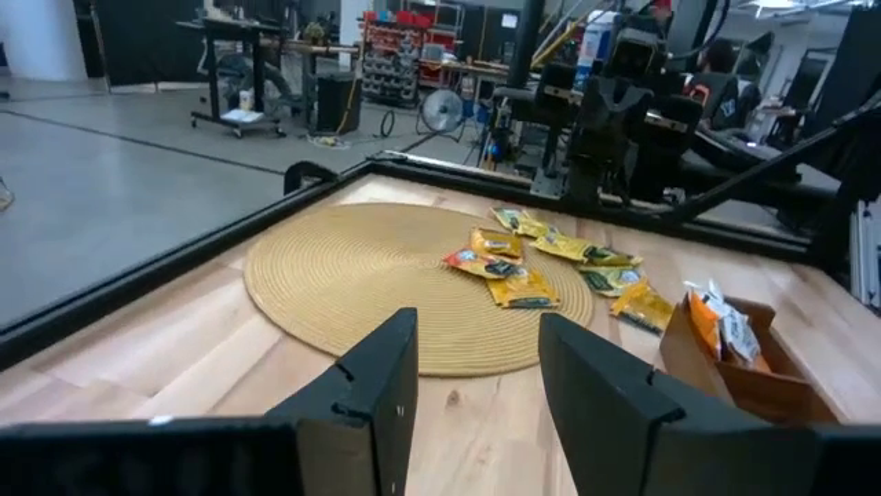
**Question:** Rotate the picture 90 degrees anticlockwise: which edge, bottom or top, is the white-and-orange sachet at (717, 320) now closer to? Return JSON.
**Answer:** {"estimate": "top"}

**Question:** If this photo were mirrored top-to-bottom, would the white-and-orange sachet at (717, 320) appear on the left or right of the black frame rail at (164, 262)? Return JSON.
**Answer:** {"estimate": "right"}

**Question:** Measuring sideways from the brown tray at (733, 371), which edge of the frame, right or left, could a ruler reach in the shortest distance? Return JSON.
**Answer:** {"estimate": "right"}

